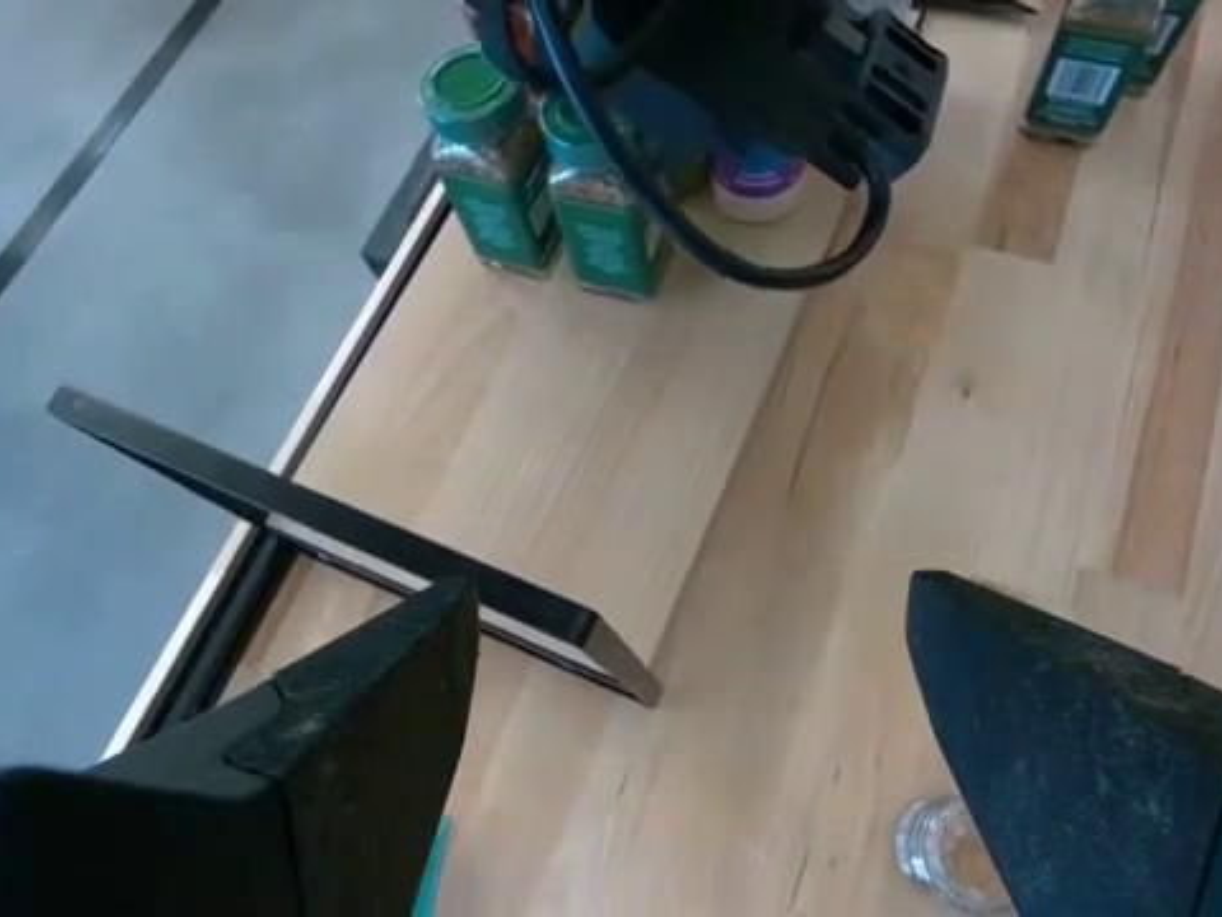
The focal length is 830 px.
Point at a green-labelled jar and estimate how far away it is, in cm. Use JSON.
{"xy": [477, 103], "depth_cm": 33.3}
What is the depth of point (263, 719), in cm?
6.6
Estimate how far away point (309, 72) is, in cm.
183.1
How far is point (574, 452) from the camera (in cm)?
38.5
